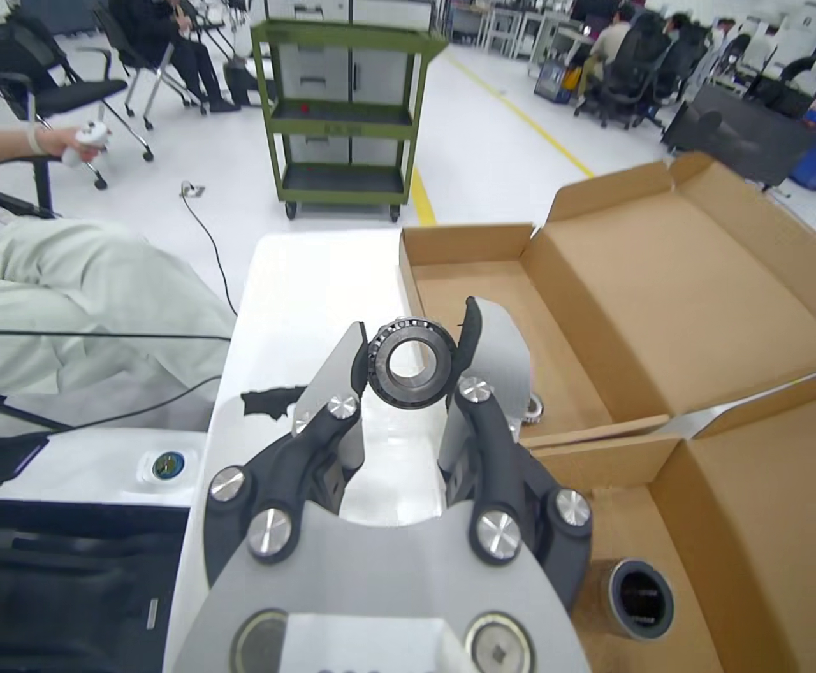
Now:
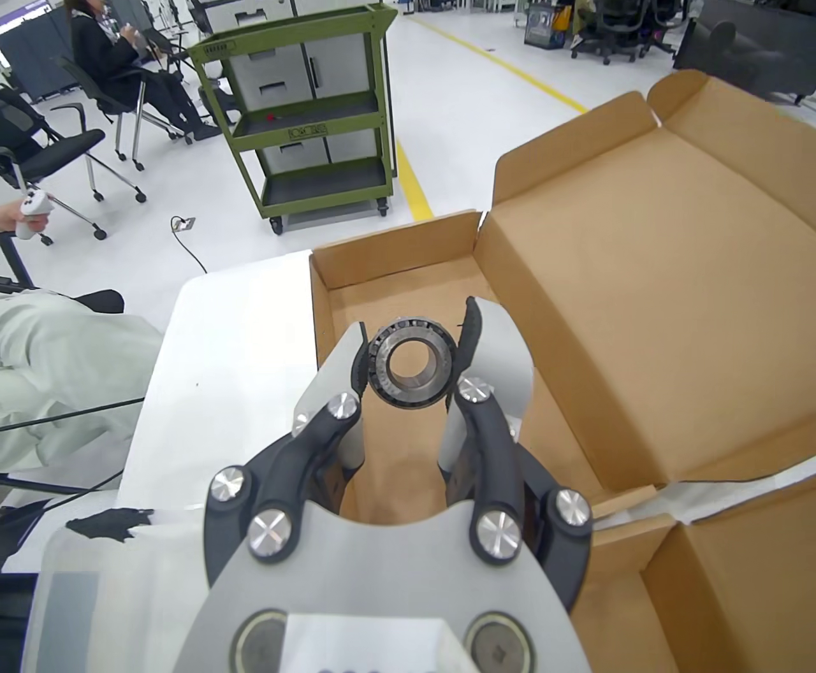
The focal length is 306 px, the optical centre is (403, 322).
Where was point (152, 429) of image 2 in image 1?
[243, 355]
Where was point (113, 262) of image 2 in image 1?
[114, 213]
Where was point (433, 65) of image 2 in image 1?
[450, 94]
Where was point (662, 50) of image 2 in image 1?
[653, 124]
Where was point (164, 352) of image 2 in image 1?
[247, 293]
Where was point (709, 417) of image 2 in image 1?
[701, 378]
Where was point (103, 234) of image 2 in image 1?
[104, 185]
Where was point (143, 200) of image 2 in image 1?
[149, 159]
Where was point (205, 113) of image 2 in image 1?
[225, 88]
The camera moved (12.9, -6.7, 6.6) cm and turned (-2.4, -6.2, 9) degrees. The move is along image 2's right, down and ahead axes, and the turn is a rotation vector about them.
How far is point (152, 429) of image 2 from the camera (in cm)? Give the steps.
Match in image 1: (243, 355)
Lens distortion: too large to triangulate
Depth ≈ 31.9 cm
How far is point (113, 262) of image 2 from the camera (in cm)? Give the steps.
Match in image 1: (114, 213)
Lens distortion: too large to triangulate
Depth ≈ 142.3 cm
